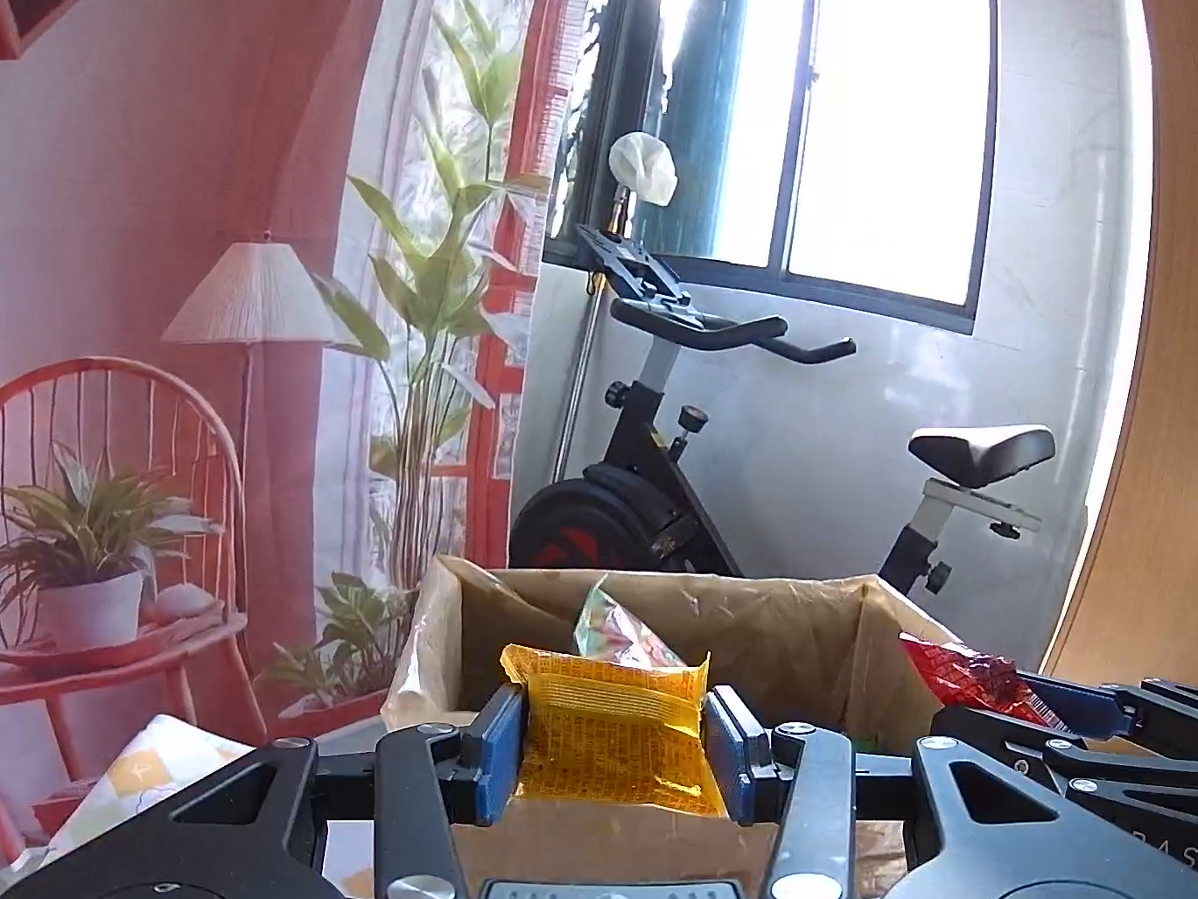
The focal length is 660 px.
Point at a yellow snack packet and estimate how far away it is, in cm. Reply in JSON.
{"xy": [615, 731], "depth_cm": 13.3}
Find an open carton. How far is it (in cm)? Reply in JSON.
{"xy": [764, 617], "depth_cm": 41.4}
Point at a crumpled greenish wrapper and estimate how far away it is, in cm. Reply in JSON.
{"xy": [615, 622], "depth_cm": 36.9}
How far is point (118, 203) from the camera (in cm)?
45.5
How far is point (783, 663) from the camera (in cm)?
42.5
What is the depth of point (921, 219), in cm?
119.9
